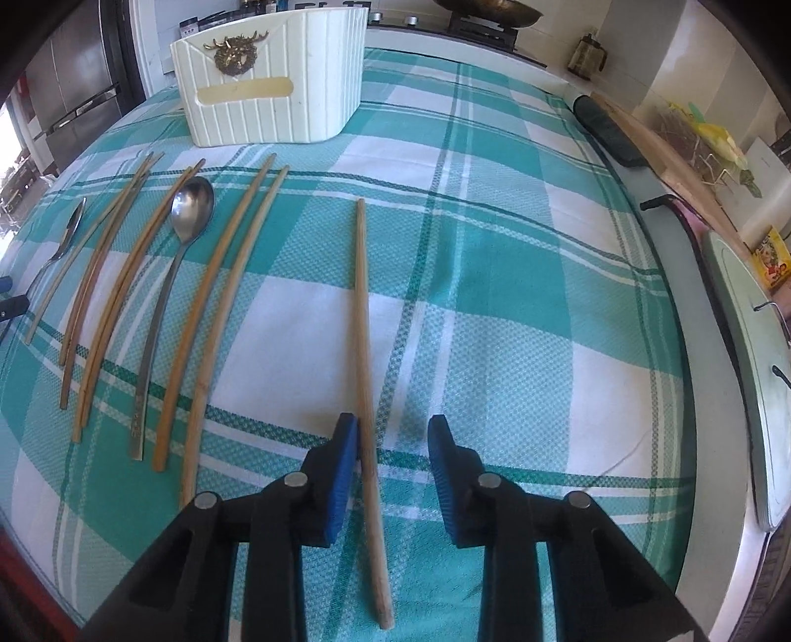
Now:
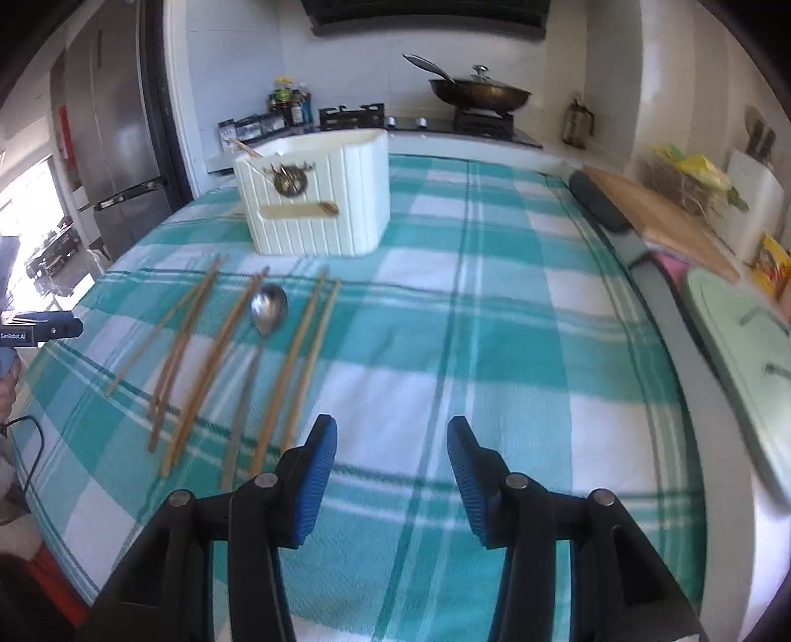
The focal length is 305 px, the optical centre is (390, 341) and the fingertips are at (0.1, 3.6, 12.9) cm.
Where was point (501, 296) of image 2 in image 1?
[492, 204]
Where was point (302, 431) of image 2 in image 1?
[219, 373]
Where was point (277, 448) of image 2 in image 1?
[187, 397]
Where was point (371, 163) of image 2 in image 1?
[340, 30]
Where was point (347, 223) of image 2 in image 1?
[302, 103]
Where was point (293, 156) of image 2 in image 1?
[243, 27]
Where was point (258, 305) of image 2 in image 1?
[178, 204]
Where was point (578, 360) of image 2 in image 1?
[583, 301]
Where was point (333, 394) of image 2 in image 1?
[261, 320]
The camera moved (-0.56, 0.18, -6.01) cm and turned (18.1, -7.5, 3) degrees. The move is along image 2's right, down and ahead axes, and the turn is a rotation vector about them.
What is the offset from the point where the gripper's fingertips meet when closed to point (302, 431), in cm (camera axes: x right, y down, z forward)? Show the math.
Match in image 1: (219, 373)
Lens distortion: significant, but it mostly cancels in the depth
Corrected for the turn = (219, 373) rotated by (-18.1, 7.5, -3) degrees = (260, 480)
Disparity in y = 480 - 431 = 49 px
Pixels from centre = 480 - 341 = 139 px
Depth = (focal length * move down - pixels from centre * move ahead) / disparity = (305 * 0.18 - 139 * (-6.01)) / 49 = (54.9 - (-835.39)) / 49 = 890.29 / 49 = 18.2 cm
Right of the camera ≈ -5.6 cm
Down from the camera ≈ 5.7 cm
Offset = (right, down, depth) - fingertips = (-5.6, 5.7, 18.2) - (0.1, 3.6, 12.9) = (-5.7, 2.1, 5.3) cm
Between the fingers? no
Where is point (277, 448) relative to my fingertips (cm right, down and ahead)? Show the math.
Match in image 1: (187, 397)
Lens distortion: significant, but it mostly cancels in the depth
Corrected for the turn = (187, 397) rotated by (-18.1, 7.5, -3) degrees = (227, 508)
Disparity in y = 508 - 448 = 60 px
Pixels from centre = 508 - 341 = 167 px
Depth = (focal length * move down - pixels from centre * move ahead) / disparity = (305 * 0.18 - 167 * (-6.01)) / 60 = (54.9 - (-1003.67)) / 60 = 1058.57 / 60 = 17.6 cm
Right of the camera ≈ -7.2 cm
Down from the camera ≈ 6.8 cm
Offset = (right, down, depth) - fingertips = (-7.2, 6.8, 17.6) - (0.1, 3.6, 12.9) = (-7.3, 3.2, 4.7) cm
Between the fingers? no
